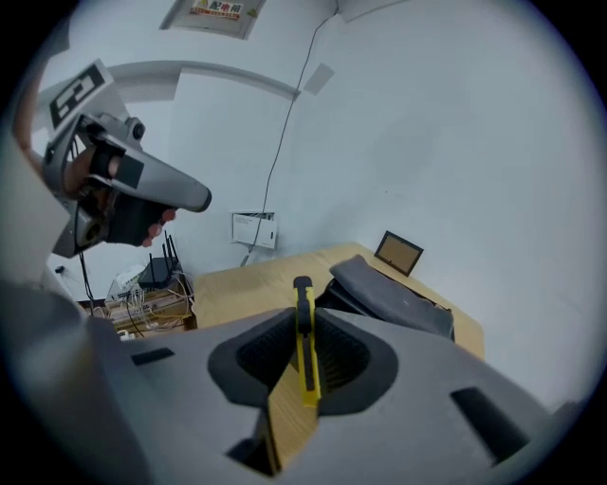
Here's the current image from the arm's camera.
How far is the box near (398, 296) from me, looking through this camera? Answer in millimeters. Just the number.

225

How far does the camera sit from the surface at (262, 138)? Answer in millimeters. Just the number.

694

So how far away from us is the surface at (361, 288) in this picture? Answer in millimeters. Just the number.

223

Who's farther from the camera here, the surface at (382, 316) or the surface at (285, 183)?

surface at (285, 183)

